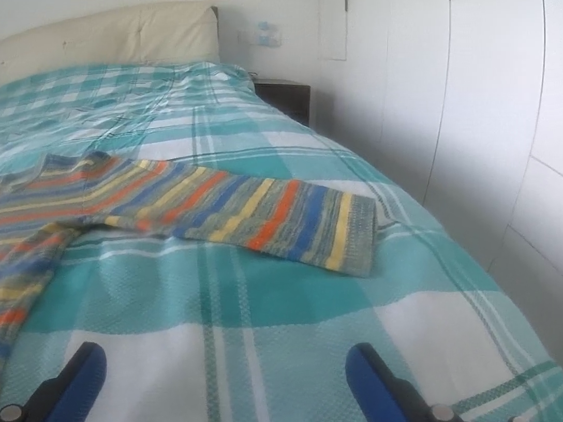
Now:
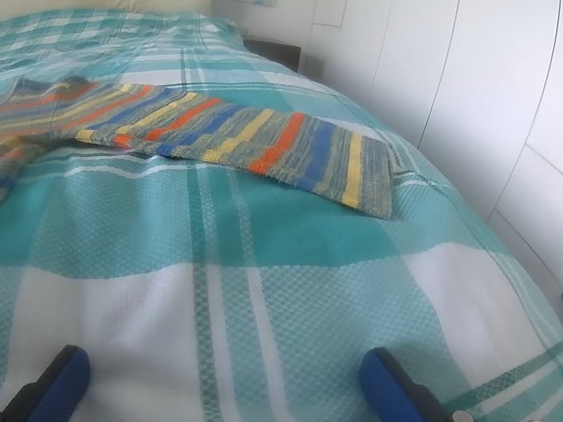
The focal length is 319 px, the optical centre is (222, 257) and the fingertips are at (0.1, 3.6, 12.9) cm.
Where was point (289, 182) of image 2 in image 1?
[281, 255]
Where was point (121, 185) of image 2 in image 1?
[145, 264]
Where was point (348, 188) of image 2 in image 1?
[333, 252]
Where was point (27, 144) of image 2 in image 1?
[64, 229]
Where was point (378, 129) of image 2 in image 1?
[370, 181]
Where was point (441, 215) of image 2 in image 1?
[419, 265]
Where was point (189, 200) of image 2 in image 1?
[199, 275]
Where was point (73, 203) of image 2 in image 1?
[108, 282]
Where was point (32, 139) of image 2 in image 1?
[68, 224]
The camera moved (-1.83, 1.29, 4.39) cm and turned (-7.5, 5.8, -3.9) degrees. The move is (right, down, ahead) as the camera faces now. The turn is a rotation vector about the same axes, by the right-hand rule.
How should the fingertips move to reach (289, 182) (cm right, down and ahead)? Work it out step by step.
Match in image 1: (281, 255)
Lens distortion: small
With the camera's turn undone = (281, 255) rotated by (7.5, -5.8, 3.9) degrees = (250, 216)
Shift in x = 250 - 289 = -39 px
Pixels from centre = 250 - 222 = 28 px
Depth = (focal length * move right - pixels from centre * move ahead) / shift = (319 * (-1.83) - 28 * 4.39) / (-39) = (-583.77 - 122.92) / (-39) = -706.69 / (-39) = 18.1 cm
Right of the camera ~ 3.9 cm
Down from the camera ~ -4.4 cm
From the fingertips = (right, down, depth) - fingertips = (3.9, -4.4, 18.1) - (0.1, 3.6, 12.9) = (3.8, -8.0, 5.2) cm
Between the fingers? no
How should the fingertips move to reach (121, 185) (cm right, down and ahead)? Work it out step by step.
Match in image 1: (145, 264)
Lens distortion: too large to triangulate
Estimated depth ~ 16.6 cm
Right of the camera ~ -5.6 cm
Down from the camera ~ -4.0 cm
From the fingertips = (right, down, depth) - fingertips = (-5.6, -4.0, 16.6) - (0.1, 3.6, 12.9) = (-5.7, -7.6, 3.7) cm
Between the fingers? no
